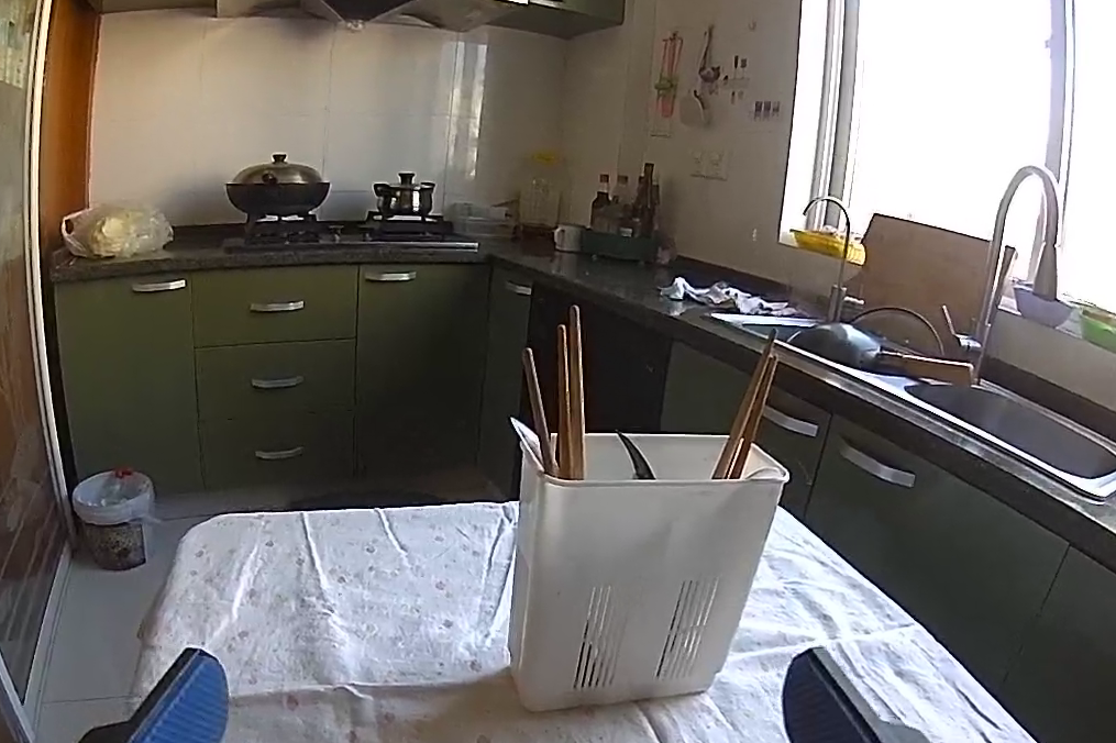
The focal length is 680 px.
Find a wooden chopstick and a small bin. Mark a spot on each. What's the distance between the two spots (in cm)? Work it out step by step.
Wooden chopstick: pixel (549, 466), depth ≈ 35.2 cm
Small bin: pixel (633, 575), depth ≈ 35.8 cm
Offset in the image plane ≈ 7.5 cm
Depth offset = 35.8 - 35.2 = 0.6 cm
Distance = sqrt(offset in the image plane^2 + depth offset^2) = sqrt(7.5^2 + 0.6^2) = 7.5 cm
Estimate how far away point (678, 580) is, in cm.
36.6
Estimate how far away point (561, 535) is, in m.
0.338
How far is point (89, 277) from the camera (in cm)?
151.9
